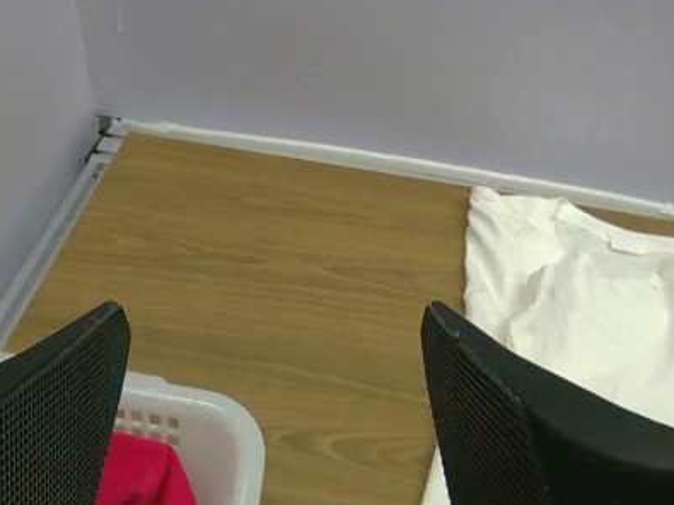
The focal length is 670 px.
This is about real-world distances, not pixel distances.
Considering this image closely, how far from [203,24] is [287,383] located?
1.172ft

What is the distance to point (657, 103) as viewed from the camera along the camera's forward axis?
639 mm

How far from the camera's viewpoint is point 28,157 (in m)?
0.594

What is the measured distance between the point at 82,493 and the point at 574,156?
2.159 feet

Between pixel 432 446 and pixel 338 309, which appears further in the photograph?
pixel 338 309

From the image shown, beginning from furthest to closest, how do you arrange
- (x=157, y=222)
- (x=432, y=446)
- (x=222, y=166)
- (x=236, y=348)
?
1. (x=222, y=166)
2. (x=157, y=222)
3. (x=236, y=348)
4. (x=432, y=446)

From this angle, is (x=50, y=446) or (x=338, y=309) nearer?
(x=50, y=446)

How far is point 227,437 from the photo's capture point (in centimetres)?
35.5

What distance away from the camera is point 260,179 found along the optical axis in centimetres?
66.0

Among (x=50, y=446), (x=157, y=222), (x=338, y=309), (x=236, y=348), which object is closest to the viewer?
(x=50, y=446)

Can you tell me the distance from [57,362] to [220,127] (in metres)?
0.637

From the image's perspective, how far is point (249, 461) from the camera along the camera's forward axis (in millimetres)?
342

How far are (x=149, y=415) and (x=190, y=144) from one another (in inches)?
15.20

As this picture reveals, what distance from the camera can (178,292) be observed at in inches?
21.64

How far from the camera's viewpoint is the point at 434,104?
66.9 centimetres

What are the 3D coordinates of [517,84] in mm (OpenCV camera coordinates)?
(172, -160, 641)

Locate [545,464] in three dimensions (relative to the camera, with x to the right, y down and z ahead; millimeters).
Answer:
(24, 24, 79)

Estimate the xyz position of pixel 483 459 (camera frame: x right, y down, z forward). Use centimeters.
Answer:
(2.2, 3.2, 10.4)

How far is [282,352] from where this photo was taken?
52.1cm

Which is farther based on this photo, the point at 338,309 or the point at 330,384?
the point at 338,309

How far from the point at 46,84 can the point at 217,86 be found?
6.62 inches

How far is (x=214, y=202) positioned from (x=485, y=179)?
0.282 m

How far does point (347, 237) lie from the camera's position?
617 mm
